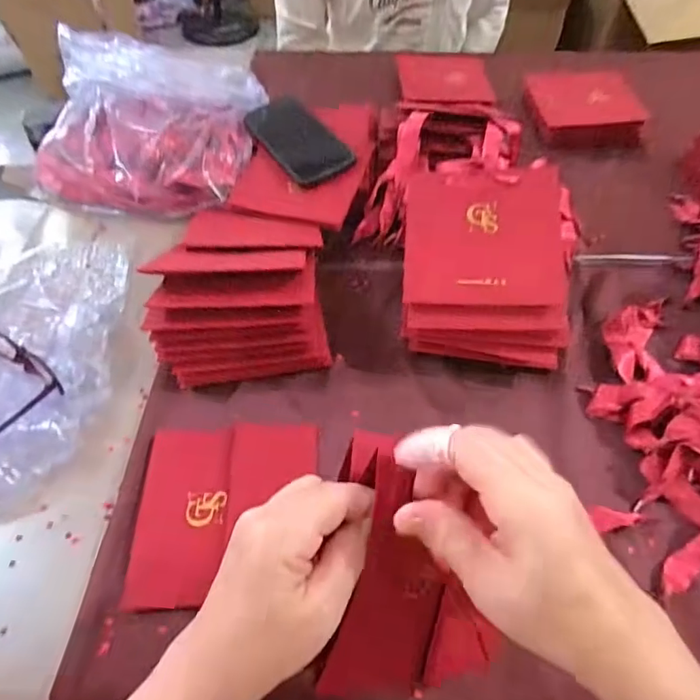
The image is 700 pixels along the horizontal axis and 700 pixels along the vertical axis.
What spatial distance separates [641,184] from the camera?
71.4 centimetres

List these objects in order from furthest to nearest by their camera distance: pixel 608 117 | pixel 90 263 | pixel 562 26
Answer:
pixel 562 26, pixel 608 117, pixel 90 263

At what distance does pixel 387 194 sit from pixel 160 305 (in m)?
0.292

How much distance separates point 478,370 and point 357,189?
0.252 metres

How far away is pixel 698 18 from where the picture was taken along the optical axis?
4.329 feet

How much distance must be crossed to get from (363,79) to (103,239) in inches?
20.03

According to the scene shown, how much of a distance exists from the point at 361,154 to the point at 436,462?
1.516 ft

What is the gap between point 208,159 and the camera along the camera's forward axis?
23.21 inches

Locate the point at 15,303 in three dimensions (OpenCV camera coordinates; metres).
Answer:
(-0.348, -0.049, 0.534)

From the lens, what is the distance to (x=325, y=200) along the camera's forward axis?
583mm

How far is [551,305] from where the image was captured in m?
0.451

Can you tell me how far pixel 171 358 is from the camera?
462mm

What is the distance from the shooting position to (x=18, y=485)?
415 mm

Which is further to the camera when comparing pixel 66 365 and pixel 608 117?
pixel 608 117

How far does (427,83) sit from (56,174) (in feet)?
1.800

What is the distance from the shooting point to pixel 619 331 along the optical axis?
506mm

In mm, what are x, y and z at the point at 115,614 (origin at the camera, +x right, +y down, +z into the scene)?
(-165, 186, 361)

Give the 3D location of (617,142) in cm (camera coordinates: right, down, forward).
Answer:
(37.2, -28.9, 71.0)

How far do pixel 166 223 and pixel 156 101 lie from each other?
18.1cm

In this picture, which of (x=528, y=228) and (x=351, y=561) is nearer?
(x=351, y=561)

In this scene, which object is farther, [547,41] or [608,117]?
[547,41]

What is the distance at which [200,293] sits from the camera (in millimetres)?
463

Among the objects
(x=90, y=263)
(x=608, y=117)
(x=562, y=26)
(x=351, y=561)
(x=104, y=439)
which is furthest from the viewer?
(x=562, y=26)
